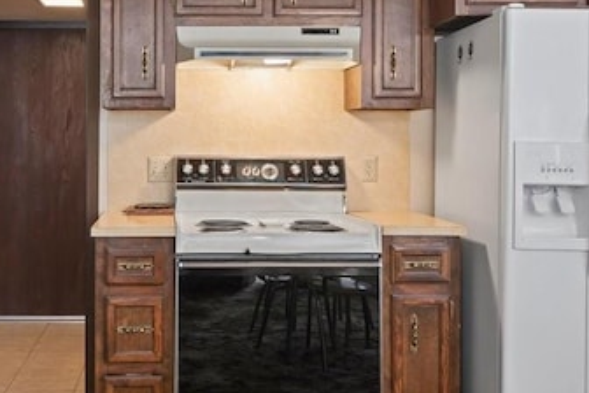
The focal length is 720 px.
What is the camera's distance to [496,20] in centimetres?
268

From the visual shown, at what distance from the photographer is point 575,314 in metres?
2.75

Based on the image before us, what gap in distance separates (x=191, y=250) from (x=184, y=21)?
0.98 m

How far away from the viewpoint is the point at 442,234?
2.89m

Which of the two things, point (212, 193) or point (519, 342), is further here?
point (212, 193)

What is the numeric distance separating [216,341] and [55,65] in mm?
2637

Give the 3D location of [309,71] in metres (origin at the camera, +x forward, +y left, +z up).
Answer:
(3.43, -0.07, 0.60)

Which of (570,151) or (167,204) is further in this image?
(167,204)

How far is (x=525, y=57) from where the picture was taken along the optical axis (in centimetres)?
264

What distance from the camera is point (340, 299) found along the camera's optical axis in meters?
2.78

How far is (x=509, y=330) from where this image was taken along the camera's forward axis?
8.94 ft

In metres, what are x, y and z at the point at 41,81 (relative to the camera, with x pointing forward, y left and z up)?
(4.55, 1.67, 0.75)

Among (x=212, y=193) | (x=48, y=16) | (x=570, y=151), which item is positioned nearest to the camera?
(x=570, y=151)

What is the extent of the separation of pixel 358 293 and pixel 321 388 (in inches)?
15.0

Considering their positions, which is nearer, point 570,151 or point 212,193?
point 570,151

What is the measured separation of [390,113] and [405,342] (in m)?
1.12

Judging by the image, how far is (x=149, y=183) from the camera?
3.35m

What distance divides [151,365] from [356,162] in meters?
1.38

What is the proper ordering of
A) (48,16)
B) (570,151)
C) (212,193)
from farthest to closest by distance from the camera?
1. (48,16)
2. (212,193)
3. (570,151)

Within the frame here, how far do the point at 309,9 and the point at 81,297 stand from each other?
8.86 ft

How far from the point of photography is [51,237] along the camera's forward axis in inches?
184

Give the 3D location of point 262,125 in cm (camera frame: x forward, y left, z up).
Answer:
(343, 16, 34)

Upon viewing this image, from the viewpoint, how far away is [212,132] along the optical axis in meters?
3.39
